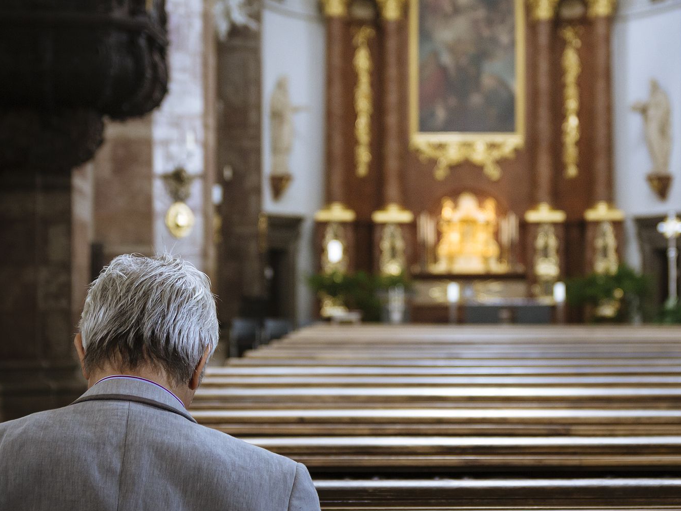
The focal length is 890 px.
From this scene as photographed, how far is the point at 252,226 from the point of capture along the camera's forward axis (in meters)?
18.1

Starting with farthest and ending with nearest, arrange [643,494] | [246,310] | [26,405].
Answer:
1. [246,310]
2. [26,405]
3. [643,494]

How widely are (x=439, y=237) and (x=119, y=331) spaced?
19.9 meters

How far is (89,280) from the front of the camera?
8447 millimetres

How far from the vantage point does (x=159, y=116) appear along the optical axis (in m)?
11.0

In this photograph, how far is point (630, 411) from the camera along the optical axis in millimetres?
3421

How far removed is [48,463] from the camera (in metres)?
1.43

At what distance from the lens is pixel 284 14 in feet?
67.3

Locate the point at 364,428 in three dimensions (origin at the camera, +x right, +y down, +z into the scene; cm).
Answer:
(9, 63, 323)

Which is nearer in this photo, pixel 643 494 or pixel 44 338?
pixel 643 494

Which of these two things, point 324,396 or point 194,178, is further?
point 194,178

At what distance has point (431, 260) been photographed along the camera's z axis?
68.7 feet

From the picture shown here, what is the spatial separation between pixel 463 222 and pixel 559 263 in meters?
2.43

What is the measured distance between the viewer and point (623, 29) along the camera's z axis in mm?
21380

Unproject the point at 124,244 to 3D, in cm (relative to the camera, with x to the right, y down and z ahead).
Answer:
(-254, -13, 1057)

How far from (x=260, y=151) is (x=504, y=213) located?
6.37 meters

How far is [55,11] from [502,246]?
16.2 meters

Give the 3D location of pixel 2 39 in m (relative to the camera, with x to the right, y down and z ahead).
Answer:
(-2.23, -1.43, 5.95)

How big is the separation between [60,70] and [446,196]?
16109 millimetres

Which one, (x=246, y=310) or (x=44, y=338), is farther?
(x=246, y=310)

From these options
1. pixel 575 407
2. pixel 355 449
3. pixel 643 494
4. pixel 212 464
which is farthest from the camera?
pixel 575 407

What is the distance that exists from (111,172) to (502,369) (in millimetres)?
6849

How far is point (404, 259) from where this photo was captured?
815 inches
